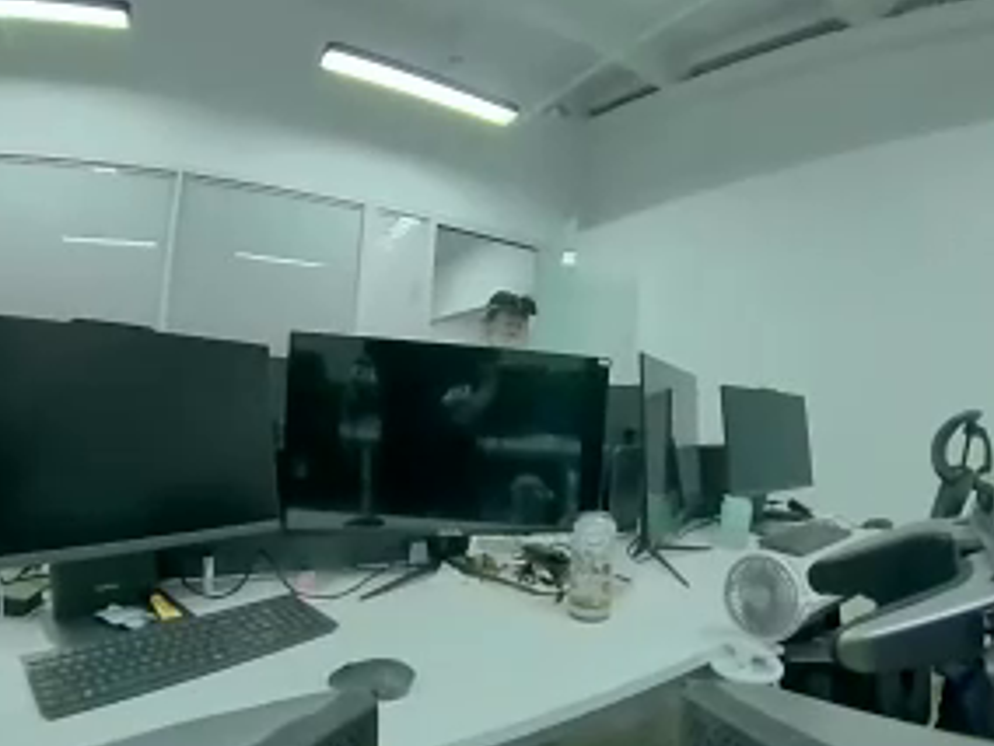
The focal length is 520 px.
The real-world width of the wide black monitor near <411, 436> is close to 34.5 cm.
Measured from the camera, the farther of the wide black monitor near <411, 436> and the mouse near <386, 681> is the wide black monitor.
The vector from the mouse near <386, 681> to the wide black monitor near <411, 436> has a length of 46.7 cm.
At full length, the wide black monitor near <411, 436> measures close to 60.7 cm.
